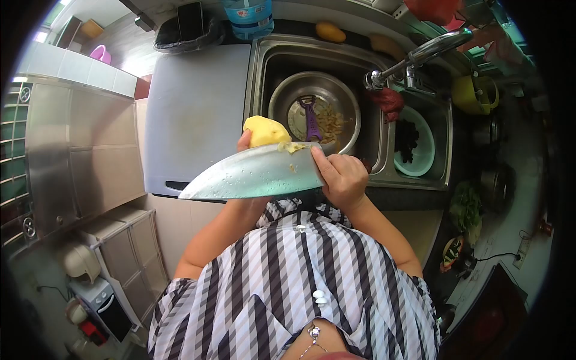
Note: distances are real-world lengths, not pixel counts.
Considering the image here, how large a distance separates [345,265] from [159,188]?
1.730ft

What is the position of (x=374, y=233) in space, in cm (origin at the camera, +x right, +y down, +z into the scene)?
(18.7, 10.1, 31.2)

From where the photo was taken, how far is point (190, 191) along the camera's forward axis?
19.4 centimetres

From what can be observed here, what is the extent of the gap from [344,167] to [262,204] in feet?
0.49

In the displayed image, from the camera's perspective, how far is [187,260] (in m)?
0.30

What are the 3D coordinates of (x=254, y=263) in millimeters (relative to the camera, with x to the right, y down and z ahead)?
(-26, 92, 193)

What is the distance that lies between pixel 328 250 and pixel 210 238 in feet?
0.66

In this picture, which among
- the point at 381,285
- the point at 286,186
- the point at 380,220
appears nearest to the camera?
the point at 381,285

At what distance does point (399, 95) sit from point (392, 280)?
547 mm

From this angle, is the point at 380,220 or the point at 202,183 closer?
the point at 202,183

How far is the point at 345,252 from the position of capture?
0.21 m

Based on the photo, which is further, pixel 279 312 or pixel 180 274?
pixel 180 274

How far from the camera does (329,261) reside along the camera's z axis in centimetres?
20.1

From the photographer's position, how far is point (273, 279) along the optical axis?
0.18 meters

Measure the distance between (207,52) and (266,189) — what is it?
45.3 cm

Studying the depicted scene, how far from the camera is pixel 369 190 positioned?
51.8 cm

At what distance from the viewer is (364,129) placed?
0.65 meters

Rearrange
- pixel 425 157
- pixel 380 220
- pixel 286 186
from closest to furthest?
1. pixel 286 186
2. pixel 380 220
3. pixel 425 157

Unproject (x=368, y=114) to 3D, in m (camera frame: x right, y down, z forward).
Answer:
(0.343, -0.253, 0.603)

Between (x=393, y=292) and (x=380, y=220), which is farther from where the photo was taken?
(x=380, y=220)

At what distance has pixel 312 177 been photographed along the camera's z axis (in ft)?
0.92

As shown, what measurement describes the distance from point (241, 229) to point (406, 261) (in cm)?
32.5

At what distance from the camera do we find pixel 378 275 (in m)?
0.18
